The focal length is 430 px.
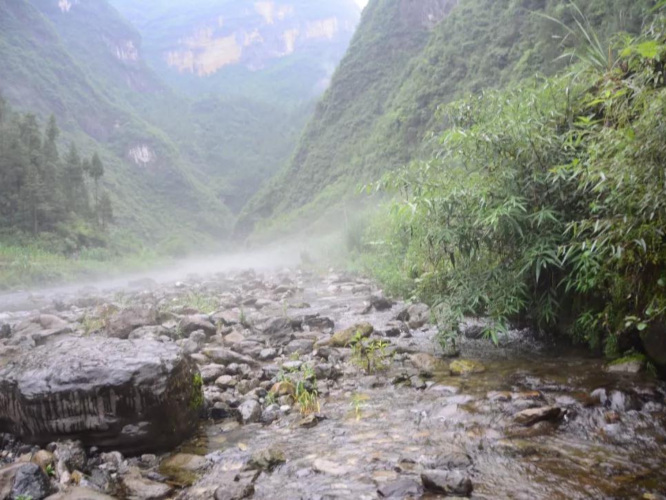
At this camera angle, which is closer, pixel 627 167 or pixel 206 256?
pixel 627 167

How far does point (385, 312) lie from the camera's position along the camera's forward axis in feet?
32.6

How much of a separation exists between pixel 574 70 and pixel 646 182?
9.40 ft

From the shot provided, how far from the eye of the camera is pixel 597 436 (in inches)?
141

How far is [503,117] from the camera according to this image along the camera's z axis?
5.53m

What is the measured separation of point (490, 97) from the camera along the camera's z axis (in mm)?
6263

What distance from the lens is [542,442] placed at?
3.55 meters

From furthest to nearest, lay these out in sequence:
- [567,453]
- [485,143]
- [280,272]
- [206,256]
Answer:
[206,256] → [280,272] → [485,143] → [567,453]

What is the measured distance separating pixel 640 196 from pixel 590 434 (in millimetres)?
2005

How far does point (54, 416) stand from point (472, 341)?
5615 mm

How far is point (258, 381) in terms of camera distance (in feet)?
18.3

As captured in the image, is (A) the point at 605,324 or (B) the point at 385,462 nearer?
(B) the point at 385,462

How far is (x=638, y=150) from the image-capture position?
3.45 metres

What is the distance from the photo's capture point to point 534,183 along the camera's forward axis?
5.22 meters

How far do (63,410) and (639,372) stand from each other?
5648 mm

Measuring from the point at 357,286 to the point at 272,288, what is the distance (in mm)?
3704

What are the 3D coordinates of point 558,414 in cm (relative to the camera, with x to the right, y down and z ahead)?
(201, 147, 386)

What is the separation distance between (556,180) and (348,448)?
3746 millimetres

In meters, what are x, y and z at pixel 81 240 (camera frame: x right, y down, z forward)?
(-22.42, -0.81, 38.11)

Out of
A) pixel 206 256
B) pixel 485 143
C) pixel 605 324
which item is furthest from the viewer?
pixel 206 256

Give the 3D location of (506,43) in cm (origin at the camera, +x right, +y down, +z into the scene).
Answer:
(1553, -1852, 3876)

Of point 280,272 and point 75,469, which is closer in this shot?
point 75,469

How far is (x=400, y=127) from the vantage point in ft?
158
